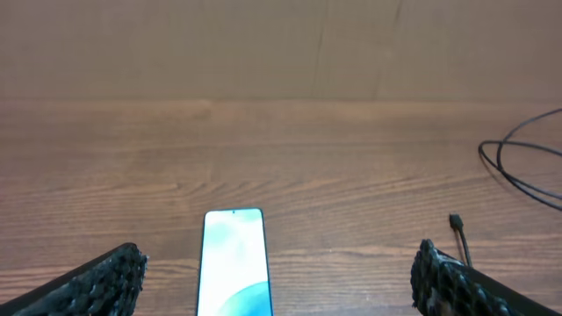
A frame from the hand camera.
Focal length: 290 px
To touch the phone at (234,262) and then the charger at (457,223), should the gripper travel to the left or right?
Right
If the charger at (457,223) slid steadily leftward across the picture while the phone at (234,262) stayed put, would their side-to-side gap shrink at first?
Yes
